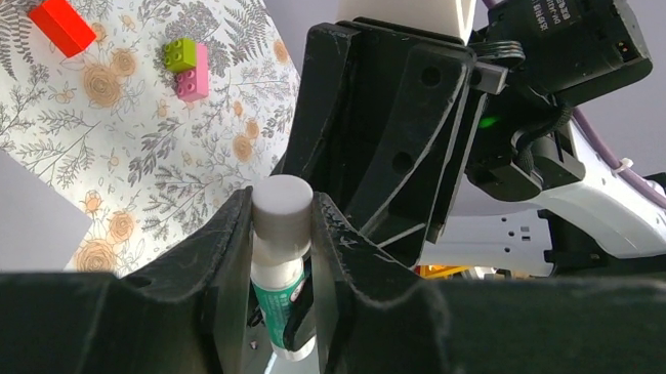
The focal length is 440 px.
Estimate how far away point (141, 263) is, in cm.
44.0
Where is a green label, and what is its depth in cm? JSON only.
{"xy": [274, 299], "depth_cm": 15.5}
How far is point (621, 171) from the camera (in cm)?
34.6
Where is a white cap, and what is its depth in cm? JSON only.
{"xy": [283, 192], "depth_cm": 13.7}
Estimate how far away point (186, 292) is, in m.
0.067
